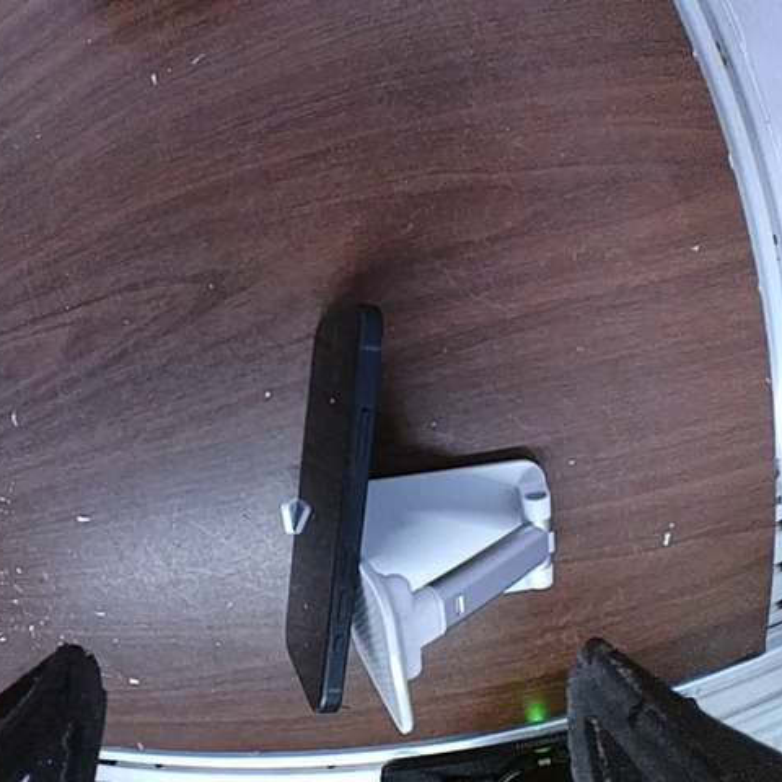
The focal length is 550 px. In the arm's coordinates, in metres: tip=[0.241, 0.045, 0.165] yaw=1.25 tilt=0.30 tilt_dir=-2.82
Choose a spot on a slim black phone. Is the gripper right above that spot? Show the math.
Slim black phone: at (336, 507)
Spot straight below the gripper: (395, 448)
Gap right in the image ≈ -0.015 m
Gap up in the image ≈ 0.000 m
Image right, in the arm's axes = (cos(yaw), sin(yaw)) = (cos(1.25), sin(1.25)) = (0.315, 0.949)
Image up, in the arm's axes = (-sin(yaw), cos(yaw)) = (-0.949, 0.315)
Move = gap right · image right + gap up · image up = -0.015 · (0.315, 0.949) + 0.000 · (-0.949, 0.315) = (-0.005, -0.014) m
Goal = tip + move = (0.241, 0.045) + (-0.005, -0.014) = (0.236, 0.031) m
Distance to move = √((-0.005)² + (-0.014)²) = 0.015 m
Lined up (within 0.02 m)? 0.015 < 0.02, so yes
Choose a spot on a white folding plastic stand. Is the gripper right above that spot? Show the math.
White folding plastic stand: at (455, 546)
Spot straight below the gripper: (395, 448)
Gap right in the image ≈ 0.028 m
Gap up in the image ≈ -0.044 m
Image right, in the arm's axes = (cos(yaw), sin(yaw)) = (cos(1.25), sin(1.25)) = (0.315, 0.949)
Image up, in the arm's axes = (-sin(yaw), cos(yaw)) = (-0.949, 0.315)
Move = gap right · image right + gap up · image up = 0.028 · (0.315, 0.949) + (-0.044) · (-0.949, 0.315) = (0.051, 0.013) m
Goal = tip + move = (0.241, 0.045) + (0.051, 0.013) = (0.292, 0.058) m
Distance to move = √(0.051² + 0.013²) = 0.053 m
Lined up (within 0.02 m)? 0.053 ≥ 0.02, so no
